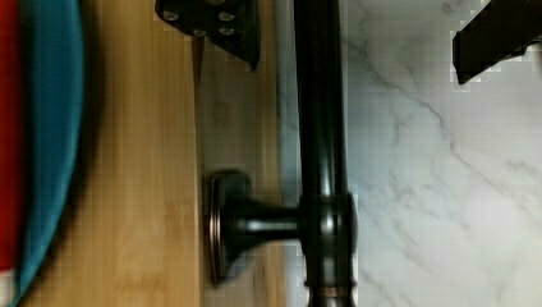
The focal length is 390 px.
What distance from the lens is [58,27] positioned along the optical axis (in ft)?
0.492

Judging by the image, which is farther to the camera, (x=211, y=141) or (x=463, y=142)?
(x=463, y=142)

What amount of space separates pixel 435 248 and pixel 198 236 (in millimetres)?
167

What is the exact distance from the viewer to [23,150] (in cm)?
16.0

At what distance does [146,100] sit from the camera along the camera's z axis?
0.159m

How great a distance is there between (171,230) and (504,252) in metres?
0.201

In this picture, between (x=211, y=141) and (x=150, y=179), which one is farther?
(x=211, y=141)

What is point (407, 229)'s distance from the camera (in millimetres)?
256

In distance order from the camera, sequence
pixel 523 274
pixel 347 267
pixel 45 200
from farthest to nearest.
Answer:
1. pixel 523 274
2. pixel 347 267
3. pixel 45 200

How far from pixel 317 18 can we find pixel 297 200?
0.132 m

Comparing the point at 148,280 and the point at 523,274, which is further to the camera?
the point at 523,274

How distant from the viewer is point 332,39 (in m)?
0.185

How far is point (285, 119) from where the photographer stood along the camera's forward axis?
27.9 cm

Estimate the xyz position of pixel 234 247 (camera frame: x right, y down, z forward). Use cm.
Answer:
(-1.9, 4.5, 18.0)

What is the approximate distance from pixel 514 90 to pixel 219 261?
7.96 inches

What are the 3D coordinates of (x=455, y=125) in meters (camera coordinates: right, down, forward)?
(0.113, -0.015, 0.250)

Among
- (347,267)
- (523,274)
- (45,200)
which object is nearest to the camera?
(45,200)

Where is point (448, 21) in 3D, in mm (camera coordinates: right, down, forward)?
(109, -82, 252)

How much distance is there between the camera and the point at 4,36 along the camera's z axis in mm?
145

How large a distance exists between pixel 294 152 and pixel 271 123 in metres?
0.028

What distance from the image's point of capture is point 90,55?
164 mm

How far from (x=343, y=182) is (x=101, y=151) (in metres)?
0.106

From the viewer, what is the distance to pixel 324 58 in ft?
0.605
